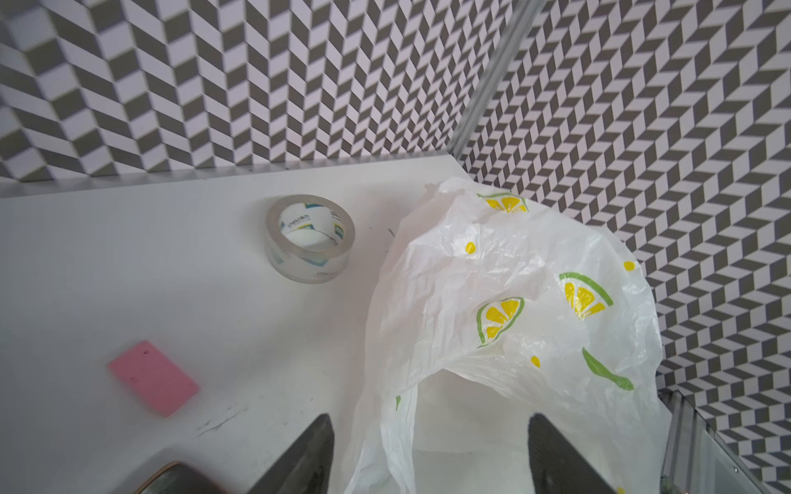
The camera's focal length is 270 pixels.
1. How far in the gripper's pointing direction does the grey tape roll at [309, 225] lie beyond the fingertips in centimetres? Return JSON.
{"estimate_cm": 31.5}
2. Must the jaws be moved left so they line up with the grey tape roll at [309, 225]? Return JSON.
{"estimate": true}
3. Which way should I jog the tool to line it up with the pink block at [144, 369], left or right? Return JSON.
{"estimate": "left"}
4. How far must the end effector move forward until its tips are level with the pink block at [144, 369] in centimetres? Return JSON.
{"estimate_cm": 11.4}
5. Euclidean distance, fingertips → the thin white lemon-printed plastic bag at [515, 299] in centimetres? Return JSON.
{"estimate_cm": 21.6}
